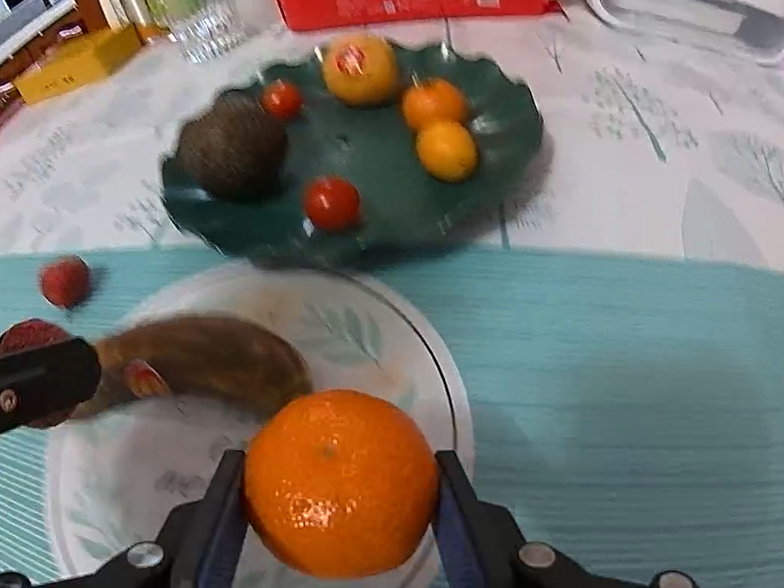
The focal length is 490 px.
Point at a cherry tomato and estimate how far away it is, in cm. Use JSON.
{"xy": [330, 199], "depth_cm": 23.9}
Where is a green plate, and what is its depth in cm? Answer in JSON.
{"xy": [366, 146], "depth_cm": 29.1}
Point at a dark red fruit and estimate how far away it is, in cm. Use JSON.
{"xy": [66, 278], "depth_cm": 25.8}
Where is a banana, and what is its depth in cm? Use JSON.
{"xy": [233, 360], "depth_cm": 19.3}
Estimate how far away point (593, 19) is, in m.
0.384
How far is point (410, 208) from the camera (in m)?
0.253
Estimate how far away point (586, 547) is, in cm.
14.9
